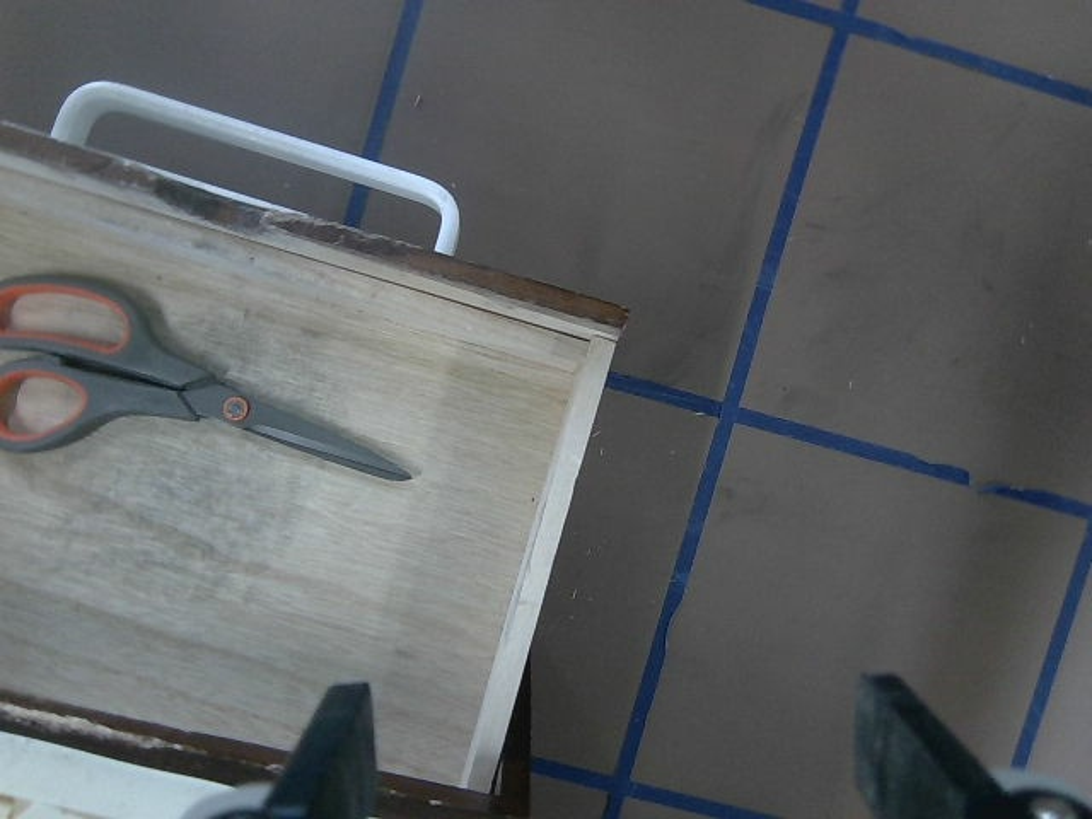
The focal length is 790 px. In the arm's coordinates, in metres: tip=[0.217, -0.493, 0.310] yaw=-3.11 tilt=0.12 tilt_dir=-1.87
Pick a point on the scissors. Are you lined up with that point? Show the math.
Scissors: at (108, 371)
Going straight down, the gripper lands at: (555, 513)
Offset right in the picture ≈ -0.198 m
Offset up in the picture ≈ 0.081 m
Picture right, in the arm's axes = (cos(yaw), sin(yaw)) = (cos(-3.11), sin(-3.11)) = (-1.000, -0.032)
Picture up, in the arm's axes = (-sin(yaw), cos(yaw)) = (0.032, -1.000)
Move = offset right × picture right + offset up × picture up = -0.198 × (-1.000, -0.032) + 0.081 × (0.032, -1.000) = (0.201, -0.075) m
New position = tip + move = (0.217, -0.493) + (0.201, -0.075) = (0.418, -0.568) m
Distance to move = √(0.201² + (-0.075)²) = 0.215 m
Lined up (within 0.02 m)? 0.215 ≥ 0.02, so no
